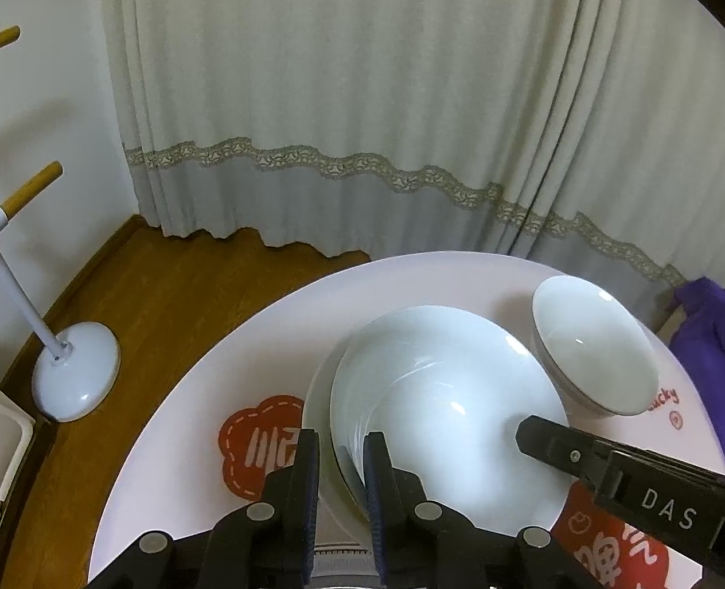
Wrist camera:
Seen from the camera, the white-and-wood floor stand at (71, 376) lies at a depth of 31.6 in.
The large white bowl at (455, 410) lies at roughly 6.5 in from the camera.
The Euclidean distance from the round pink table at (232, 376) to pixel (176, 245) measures 51.5 in.
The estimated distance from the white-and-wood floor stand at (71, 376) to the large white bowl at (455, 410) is 44.7 in.
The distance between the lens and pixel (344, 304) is 11.4 in.
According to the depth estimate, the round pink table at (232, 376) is 9.1 in from the camera.
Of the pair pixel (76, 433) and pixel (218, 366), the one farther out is pixel (76, 433).
